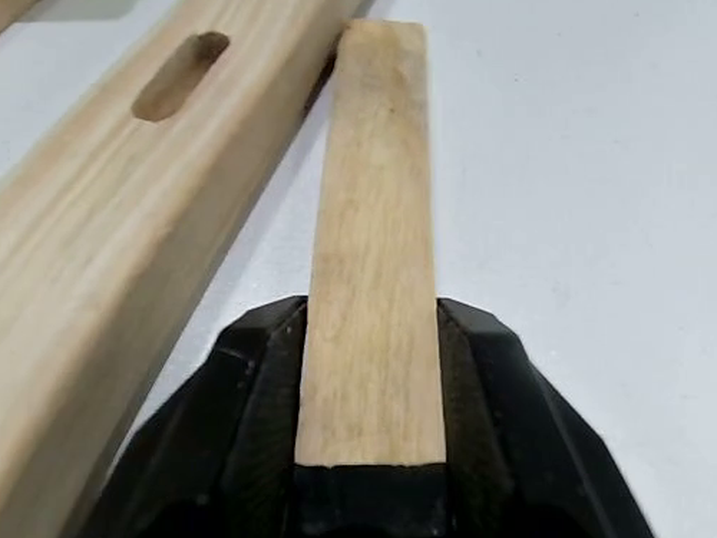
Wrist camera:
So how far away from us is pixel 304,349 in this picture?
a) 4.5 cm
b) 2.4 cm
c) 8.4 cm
c
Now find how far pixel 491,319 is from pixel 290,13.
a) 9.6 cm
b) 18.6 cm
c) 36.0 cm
a
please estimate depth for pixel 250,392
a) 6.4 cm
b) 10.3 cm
a
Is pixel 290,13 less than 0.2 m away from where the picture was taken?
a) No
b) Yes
b
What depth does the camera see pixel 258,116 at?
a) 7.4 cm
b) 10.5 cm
b
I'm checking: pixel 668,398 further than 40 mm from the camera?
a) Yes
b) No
a
